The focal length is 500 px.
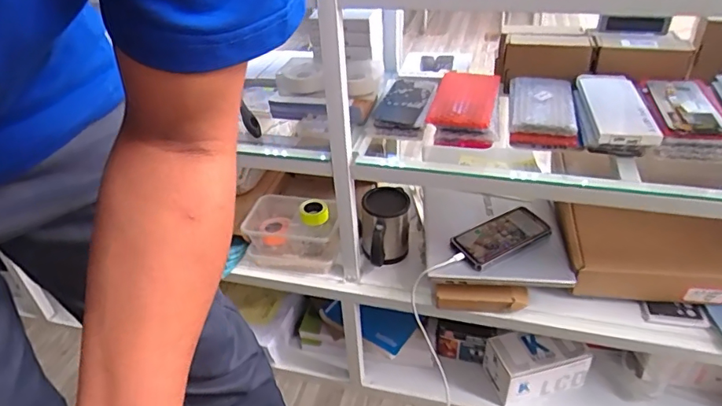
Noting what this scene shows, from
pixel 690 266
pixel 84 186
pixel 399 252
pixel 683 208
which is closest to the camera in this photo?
pixel 84 186

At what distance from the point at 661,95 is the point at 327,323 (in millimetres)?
749

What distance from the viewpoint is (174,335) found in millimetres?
319

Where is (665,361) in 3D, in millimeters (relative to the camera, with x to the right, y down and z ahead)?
(571, 297, 945)

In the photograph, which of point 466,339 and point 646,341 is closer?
point 646,341

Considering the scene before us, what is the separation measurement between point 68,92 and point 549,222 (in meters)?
0.734

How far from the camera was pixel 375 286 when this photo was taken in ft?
2.884

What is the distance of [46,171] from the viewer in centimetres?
43.0

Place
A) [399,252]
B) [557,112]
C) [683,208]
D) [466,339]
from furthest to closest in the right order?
[466,339] → [399,252] → [557,112] → [683,208]

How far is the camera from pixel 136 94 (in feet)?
0.987

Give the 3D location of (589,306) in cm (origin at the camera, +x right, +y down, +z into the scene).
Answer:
(37.2, 16.9, 82.2)

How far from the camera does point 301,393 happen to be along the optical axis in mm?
1057

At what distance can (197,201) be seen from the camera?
322 millimetres

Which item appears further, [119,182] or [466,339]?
[466,339]

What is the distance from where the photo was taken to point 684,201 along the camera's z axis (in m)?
0.624

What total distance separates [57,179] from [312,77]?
505mm

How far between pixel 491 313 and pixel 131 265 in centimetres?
62.5

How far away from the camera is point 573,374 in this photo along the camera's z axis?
0.971 meters

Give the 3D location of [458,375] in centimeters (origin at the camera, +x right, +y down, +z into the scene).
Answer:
(20.3, 35.8, 104.5)

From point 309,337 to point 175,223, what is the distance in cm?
82.3

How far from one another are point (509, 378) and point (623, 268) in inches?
12.23

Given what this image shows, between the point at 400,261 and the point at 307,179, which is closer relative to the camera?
the point at 400,261

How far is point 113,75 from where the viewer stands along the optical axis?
1.519 feet
